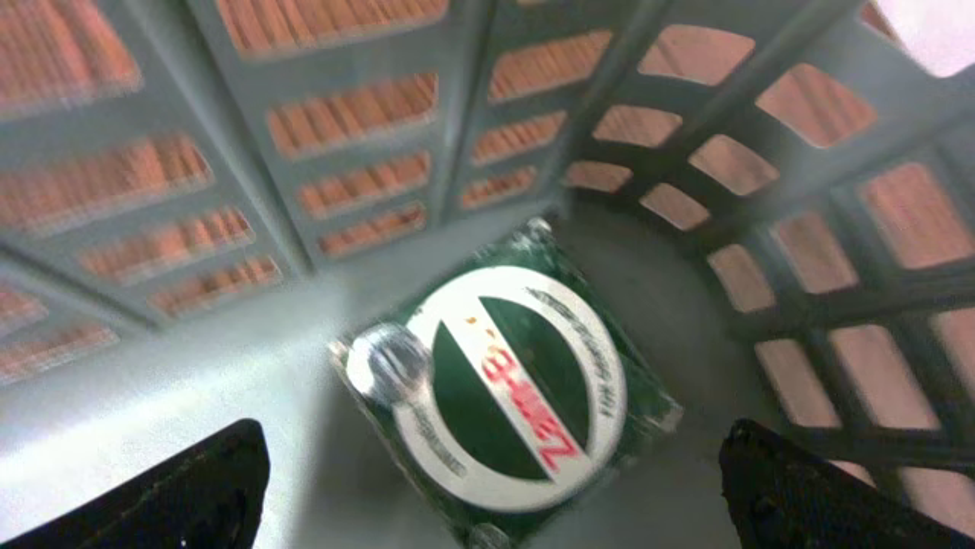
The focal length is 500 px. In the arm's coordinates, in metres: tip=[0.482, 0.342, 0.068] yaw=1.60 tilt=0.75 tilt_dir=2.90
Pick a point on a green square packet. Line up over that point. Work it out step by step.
Green square packet: pixel (511, 374)
Going straight down, the gripper lands at: (463, 442)
Gap right in the image ≈ 0.011 m
Gap up in the image ≈ 0.016 m
Image right, in the arm's axes = (cos(yaw), sin(yaw)) = (cos(1.60), sin(1.60)) = (-0.029, 1.000)
Image up, in the arm's axes = (-sin(yaw), cos(yaw)) = (-1.000, -0.029)
Move = gap right × image right + gap up × image up = 0.011 × (-0.029, 1.000) + 0.016 × (-1.000, -0.029) = (-0.016, 0.011) m
Target = tip + move = (0.482, 0.342) + (-0.016, 0.011) = (0.466, 0.353) m
Length of the move = √((-0.016)² + 0.011²) = 0.019 m
Lined up before the move (within 0.02 m)? 0.019 < 0.02, so yes
